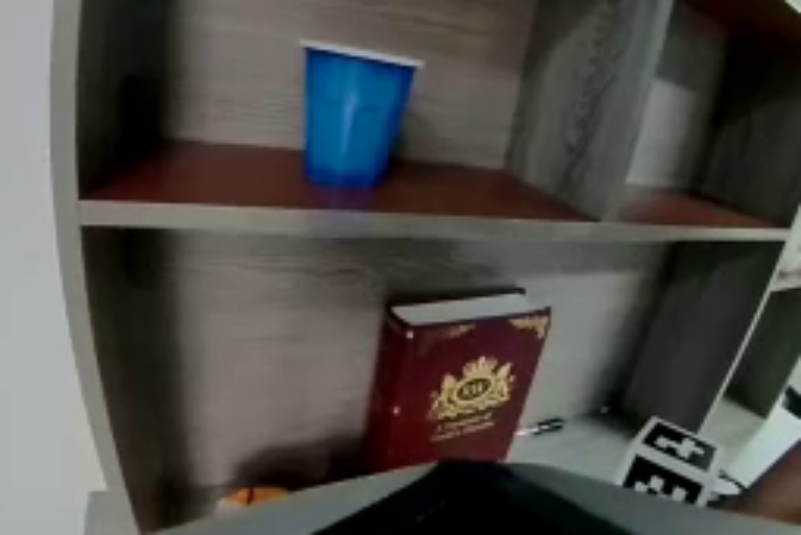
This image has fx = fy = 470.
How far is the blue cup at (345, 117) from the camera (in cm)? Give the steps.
True size ~ 5.8 cm
Edges: (301, 117), (405, 117)
Apparent size = 405 - 301 = 104 px
Distance from the camera = focal length * true size / apparent size = 470 * 5.8 / 104 = 26.2 cm
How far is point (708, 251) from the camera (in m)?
0.56
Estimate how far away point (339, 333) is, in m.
0.41
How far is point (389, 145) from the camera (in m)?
0.28
